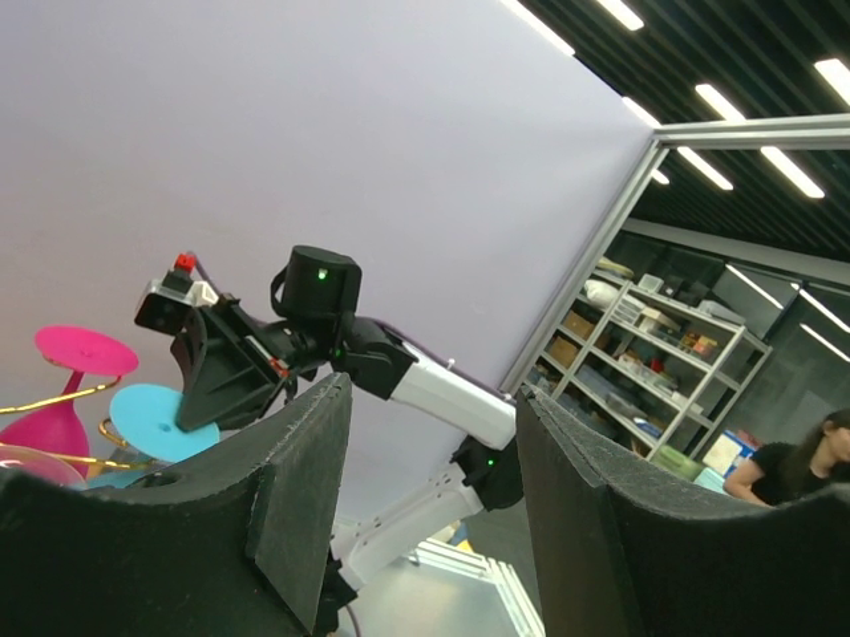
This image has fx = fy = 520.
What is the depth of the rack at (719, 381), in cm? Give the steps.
Actual size ≈ 118.0 cm
Edge pixels: (611, 420), (685, 304)
Size in the image = √((685 - 611)² + (420 - 304)²) = 138 px
Distance from the camera = focal length · actual size / size in the image = 520 · 118.0 / 138 = 444.6 cm
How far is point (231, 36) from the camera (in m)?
0.712
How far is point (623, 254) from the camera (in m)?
5.559
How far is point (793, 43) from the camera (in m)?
2.222
